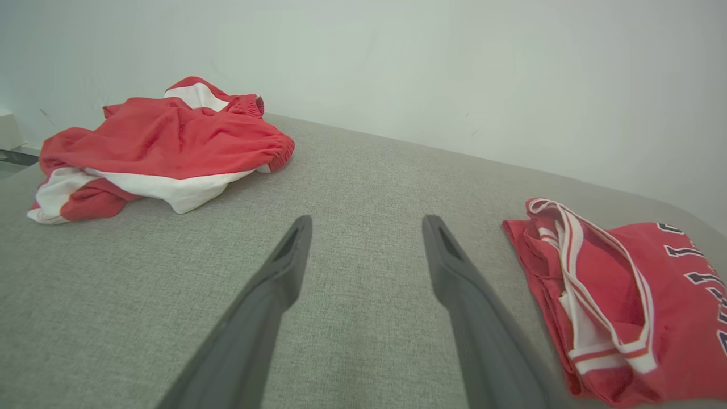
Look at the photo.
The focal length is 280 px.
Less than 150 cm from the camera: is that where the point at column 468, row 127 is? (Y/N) Y.
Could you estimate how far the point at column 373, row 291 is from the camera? ~19.9 cm.
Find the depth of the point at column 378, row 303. ~19.4 cm.
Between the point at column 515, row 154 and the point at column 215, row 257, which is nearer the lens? The point at column 215, row 257.
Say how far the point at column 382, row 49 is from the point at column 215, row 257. ~52.1 cm.
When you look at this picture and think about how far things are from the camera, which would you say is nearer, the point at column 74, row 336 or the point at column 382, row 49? The point at column 74, row 336.
